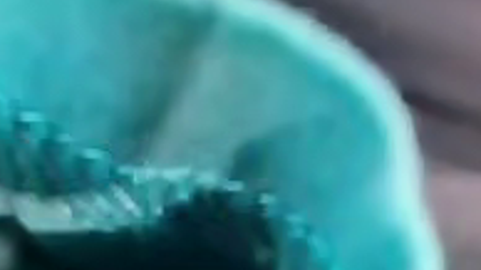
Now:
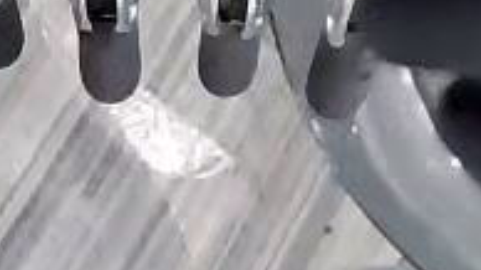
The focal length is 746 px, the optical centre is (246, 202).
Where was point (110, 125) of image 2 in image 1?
hidden
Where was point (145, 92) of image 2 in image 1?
hidden
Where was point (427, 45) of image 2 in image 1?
on the gripper
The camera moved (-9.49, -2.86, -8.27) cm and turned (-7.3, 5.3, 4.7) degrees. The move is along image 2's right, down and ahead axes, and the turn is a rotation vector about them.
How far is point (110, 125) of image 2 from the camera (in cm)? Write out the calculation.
In image 1: hidden, so can't triangulate
Depth by eye: about 65.0 cm
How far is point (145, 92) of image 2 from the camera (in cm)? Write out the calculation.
In image 1: hidden, so can't triangulate
Depth by eye: about 66.4 cm
